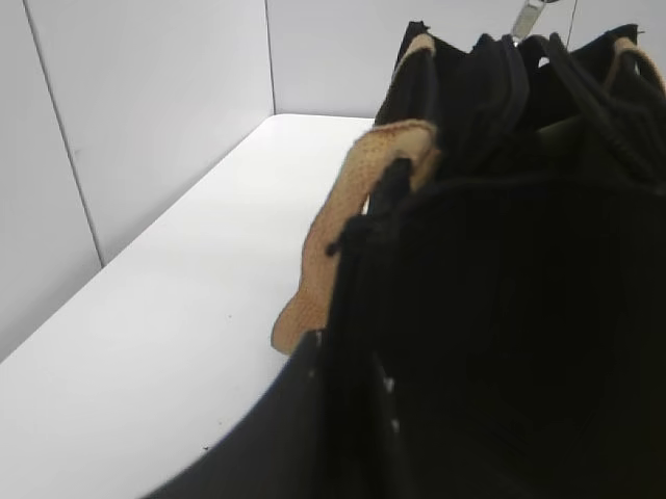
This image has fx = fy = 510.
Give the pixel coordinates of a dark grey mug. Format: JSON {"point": null}
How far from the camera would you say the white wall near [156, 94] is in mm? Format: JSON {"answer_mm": 457}
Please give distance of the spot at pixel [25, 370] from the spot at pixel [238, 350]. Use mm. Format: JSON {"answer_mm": 120}
